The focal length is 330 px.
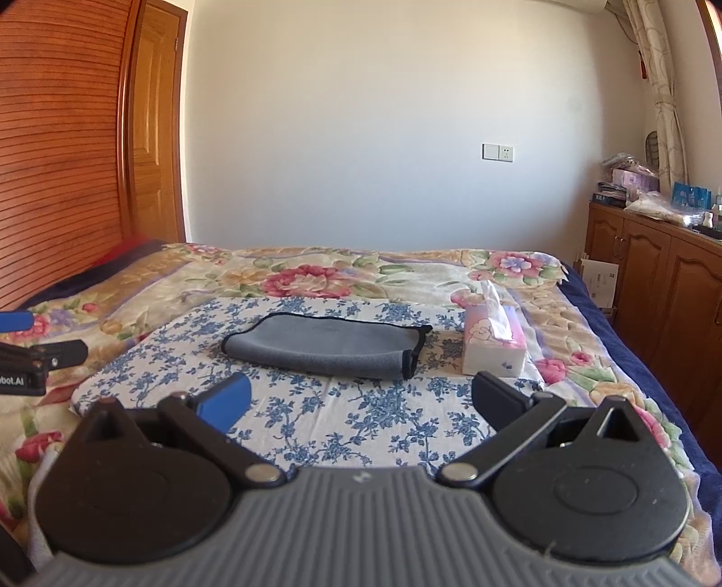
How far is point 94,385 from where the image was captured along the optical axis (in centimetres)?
37.9

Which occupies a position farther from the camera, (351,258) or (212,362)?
(351,258)

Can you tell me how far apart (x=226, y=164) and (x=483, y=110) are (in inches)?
60.65

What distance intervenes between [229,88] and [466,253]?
68.26 inches

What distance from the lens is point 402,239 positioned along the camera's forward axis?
184.7 cm

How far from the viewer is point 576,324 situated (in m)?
0.635

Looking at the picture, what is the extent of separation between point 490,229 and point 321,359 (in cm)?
155.1

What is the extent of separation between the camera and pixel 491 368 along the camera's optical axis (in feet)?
1.448

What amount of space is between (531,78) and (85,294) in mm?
2165

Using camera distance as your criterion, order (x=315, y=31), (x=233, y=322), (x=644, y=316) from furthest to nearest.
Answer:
1. (x=315, y=31)
2. (x=644, y=316)
3. (x=233, y=322)

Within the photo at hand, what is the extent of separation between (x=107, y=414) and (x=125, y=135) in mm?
1266

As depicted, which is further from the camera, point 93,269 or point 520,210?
point 520,210

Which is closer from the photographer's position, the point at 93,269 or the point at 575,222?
the point at 93,269

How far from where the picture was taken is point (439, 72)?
1.466m

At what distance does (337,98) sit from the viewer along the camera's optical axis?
63.32 inches

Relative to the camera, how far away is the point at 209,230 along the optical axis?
2035 millimetres

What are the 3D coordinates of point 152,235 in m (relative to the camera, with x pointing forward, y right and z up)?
(1.704, -1.268, 0.364)

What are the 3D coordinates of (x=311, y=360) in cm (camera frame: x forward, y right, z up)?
(46.1, -7.3, -9.0)

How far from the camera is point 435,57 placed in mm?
1434

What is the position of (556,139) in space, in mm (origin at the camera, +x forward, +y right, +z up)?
(1470, 1062, 861)

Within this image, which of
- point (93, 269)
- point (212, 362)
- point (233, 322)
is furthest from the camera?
point (93, 269)

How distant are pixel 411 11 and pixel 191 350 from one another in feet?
6.387

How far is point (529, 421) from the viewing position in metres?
0.072
